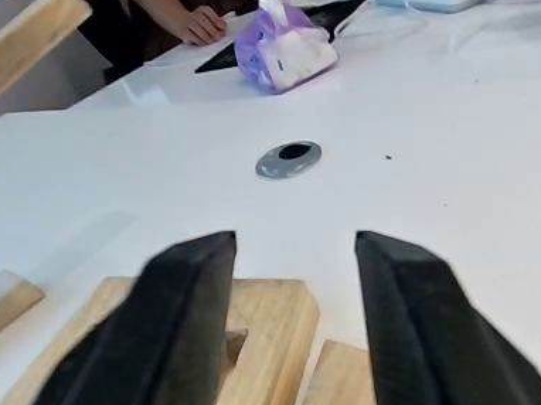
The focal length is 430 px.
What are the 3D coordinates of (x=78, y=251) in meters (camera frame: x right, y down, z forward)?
(-0.153, 0.039, 0.346)

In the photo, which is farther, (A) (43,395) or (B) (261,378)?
(B) (261,378)

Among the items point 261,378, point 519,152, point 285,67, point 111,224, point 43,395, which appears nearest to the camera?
point 43,395

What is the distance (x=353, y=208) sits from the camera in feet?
0.920

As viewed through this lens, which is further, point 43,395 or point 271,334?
point 271,334

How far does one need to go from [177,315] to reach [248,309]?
0.449ft

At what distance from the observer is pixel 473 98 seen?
35.7cm

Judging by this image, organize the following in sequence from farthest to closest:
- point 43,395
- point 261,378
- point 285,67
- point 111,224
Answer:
point 285,67
point 111,224
point 261,378
point 43,395

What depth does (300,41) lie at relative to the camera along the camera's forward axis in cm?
51.7

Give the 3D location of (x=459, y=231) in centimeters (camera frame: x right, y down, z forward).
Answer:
(10.4, 1.6, 23.2)

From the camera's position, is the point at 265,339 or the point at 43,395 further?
the point at 265,339

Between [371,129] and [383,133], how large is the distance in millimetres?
14

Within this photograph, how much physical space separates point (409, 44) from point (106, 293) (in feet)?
1.480

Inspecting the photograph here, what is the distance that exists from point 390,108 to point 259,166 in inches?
5.15

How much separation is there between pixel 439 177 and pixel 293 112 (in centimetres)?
20.9

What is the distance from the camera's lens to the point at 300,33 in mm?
516

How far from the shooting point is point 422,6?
2.014 feet

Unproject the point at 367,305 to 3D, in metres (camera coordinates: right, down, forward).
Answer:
(0.020, 0.021, 0.086)

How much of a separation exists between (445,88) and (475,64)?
56 millimetres

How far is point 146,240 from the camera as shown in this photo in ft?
1.079

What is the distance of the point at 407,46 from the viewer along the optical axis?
0.522 m

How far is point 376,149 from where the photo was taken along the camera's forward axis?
336 millimetres

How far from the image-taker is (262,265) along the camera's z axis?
0.261 meters
